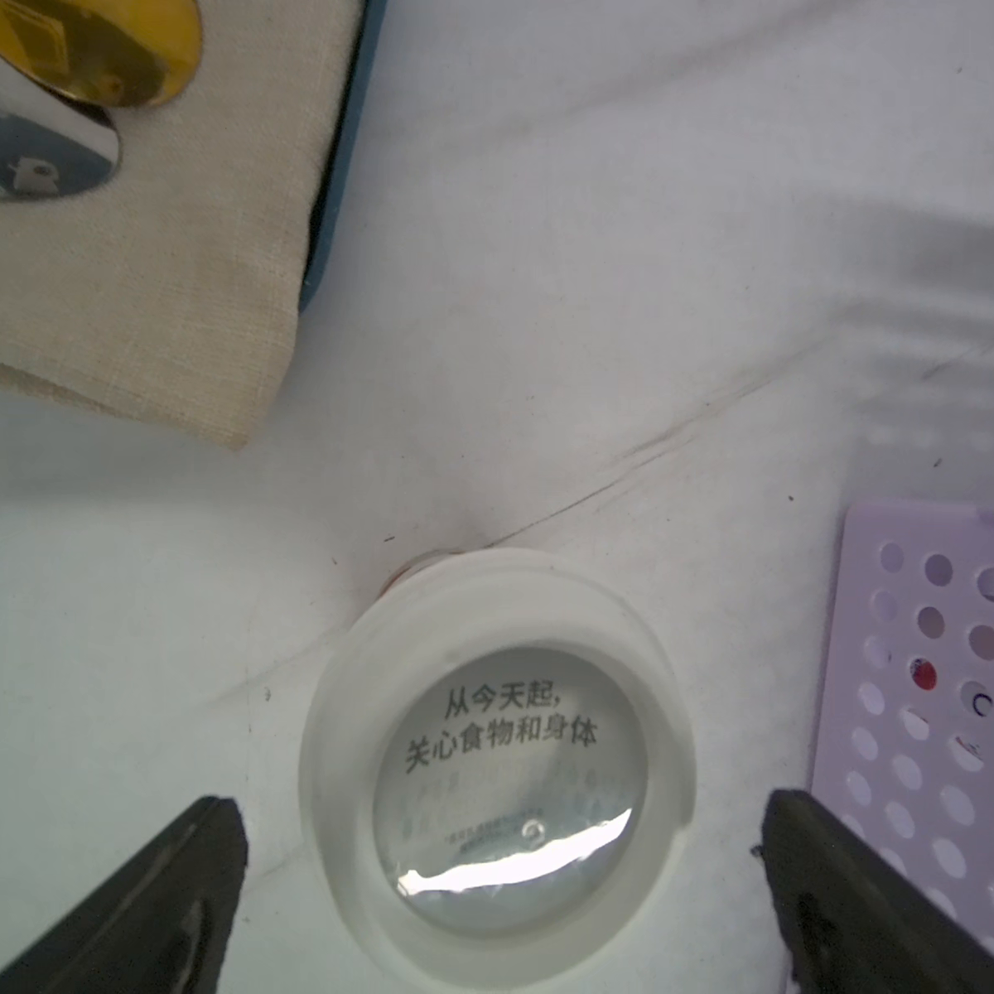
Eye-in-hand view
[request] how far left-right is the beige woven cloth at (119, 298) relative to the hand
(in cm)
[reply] left 7.4 centimeters
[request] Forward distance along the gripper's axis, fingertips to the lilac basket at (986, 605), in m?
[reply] 0.060 meters
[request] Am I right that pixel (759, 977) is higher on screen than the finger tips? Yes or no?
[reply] no
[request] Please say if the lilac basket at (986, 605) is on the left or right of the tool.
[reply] right
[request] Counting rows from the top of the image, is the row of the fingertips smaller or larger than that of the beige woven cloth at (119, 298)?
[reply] larger
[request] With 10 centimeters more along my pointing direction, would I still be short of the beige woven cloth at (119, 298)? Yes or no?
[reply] no
